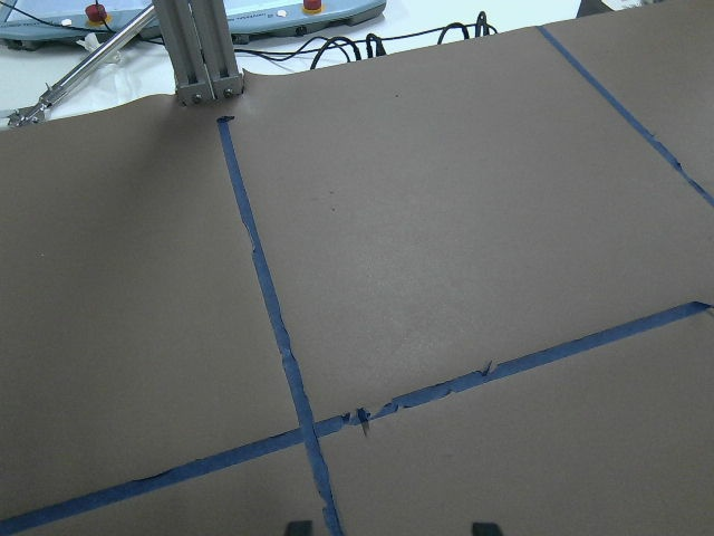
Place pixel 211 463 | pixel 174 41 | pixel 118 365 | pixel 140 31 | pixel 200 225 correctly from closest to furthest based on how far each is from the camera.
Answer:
1. pixel 211 463
2. pixel 118 365
3. pixel 200 225
4. pixel 174 41
5. pixel 140 31

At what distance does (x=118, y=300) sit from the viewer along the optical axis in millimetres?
403

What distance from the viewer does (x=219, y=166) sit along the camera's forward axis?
1.614ft

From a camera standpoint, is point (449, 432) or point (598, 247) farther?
point (598, 247)

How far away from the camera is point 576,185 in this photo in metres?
0.473

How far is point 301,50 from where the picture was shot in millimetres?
791

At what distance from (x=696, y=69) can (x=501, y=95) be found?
9.16 inches

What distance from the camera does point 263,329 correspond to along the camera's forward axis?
386mm

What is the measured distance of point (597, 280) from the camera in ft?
1.346

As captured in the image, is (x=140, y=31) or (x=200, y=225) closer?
(x=200, y=225)

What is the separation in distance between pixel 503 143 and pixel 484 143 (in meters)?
0.019

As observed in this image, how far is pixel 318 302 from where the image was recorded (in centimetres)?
40.0

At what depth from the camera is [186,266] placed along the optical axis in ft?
1.384

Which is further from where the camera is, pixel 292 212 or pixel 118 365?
pixel 292 212

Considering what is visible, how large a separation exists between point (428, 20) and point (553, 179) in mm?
491

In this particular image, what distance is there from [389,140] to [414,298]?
188 millimetres

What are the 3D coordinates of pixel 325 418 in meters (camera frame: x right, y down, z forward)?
(-0.022, 0.098, 0.346)

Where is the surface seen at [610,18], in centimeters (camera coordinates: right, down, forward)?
(31.7, -31.6, 64.7)

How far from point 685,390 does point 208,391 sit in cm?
32.8

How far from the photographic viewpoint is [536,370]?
365 mm

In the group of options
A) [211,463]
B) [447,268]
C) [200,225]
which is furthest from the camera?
[200,225]

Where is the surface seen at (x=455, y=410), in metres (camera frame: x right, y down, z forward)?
(0.066, 0.094, 0.348)

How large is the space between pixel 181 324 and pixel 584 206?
35.3 centimetres
